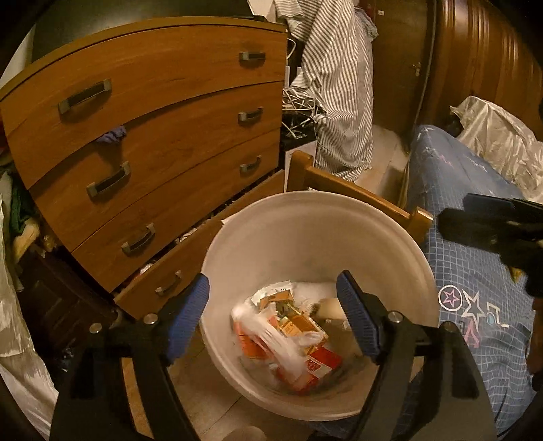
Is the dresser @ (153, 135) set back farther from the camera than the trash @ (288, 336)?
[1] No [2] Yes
[2] Yes

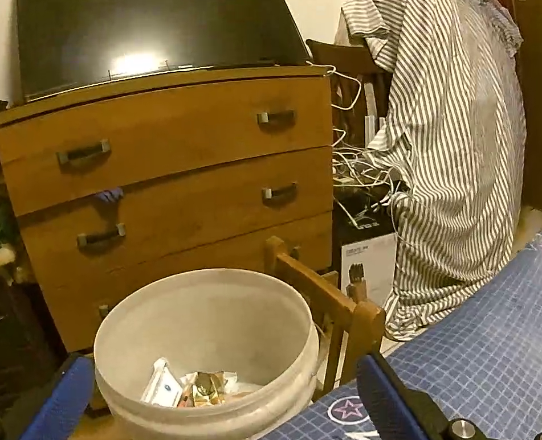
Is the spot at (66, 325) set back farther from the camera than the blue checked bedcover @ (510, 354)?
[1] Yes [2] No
[1] Yes

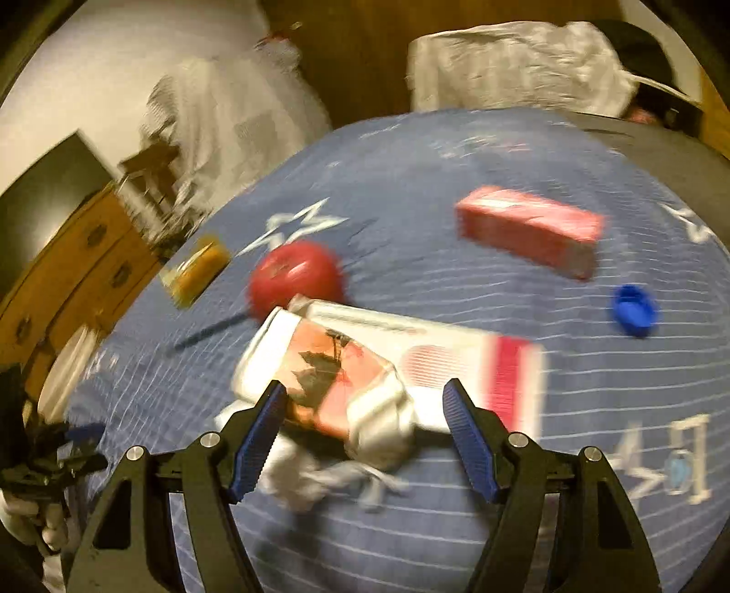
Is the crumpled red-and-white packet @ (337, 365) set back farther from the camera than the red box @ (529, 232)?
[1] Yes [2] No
[2] No

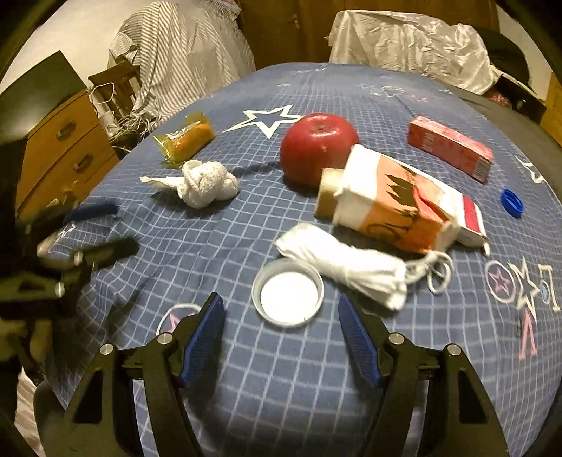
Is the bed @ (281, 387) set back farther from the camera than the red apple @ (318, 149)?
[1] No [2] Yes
[1] No

